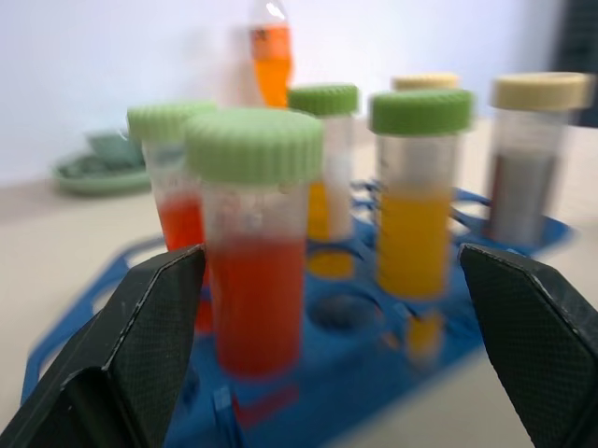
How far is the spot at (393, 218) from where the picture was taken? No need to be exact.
Looks like 0.15 meters.

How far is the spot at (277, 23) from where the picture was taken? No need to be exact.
Looks like 0.56 meters.

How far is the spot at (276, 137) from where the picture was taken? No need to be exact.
Looks like 0.08 meters.

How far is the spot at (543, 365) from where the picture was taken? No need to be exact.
Looks like 0.07 meters.

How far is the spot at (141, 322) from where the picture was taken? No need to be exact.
Looks like 0.06 meters.

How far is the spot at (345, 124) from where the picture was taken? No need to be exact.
Looks like 0.18 meters.

